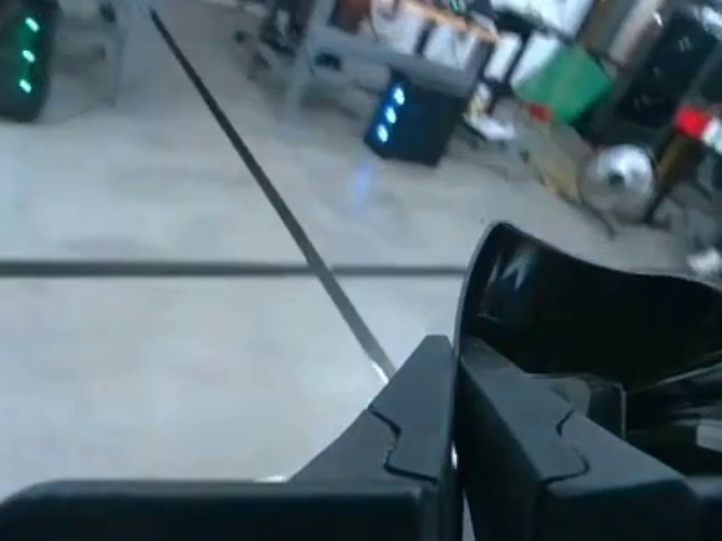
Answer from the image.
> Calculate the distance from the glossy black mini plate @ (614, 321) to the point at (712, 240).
The estimated distance from the point at (712, 240) to the glossy black mini plate @ (614, 321) is 4.20 meters.
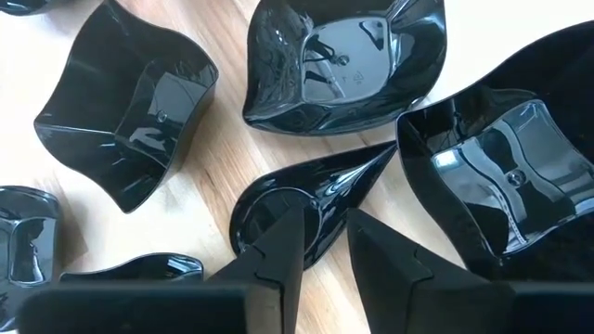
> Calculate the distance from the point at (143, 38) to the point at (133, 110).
The estimated distance from the point at (133, 110) to the point at (143, 38) is 0.04 meters.
